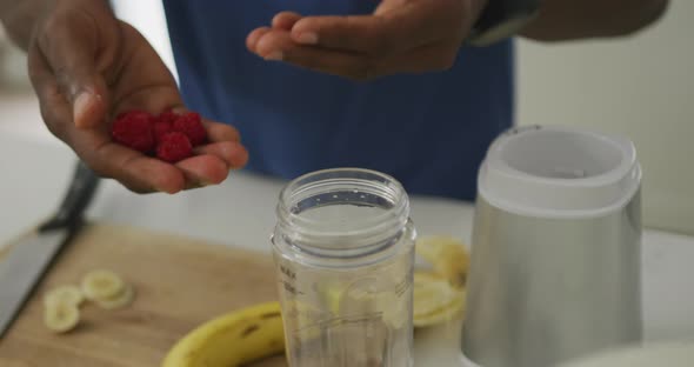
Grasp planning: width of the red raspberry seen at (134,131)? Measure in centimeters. I'd put it at 2.3 cm.
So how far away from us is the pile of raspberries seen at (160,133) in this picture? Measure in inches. I'd say 27.4 in.
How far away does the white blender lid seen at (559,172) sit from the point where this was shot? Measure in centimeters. 64.6 cm.
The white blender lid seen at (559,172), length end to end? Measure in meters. Probably 0.085 m.
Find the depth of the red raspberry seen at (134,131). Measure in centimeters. 69.0 cm or so.
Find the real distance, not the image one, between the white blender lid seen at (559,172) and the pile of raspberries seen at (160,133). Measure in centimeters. Roughly 23.5 cm.
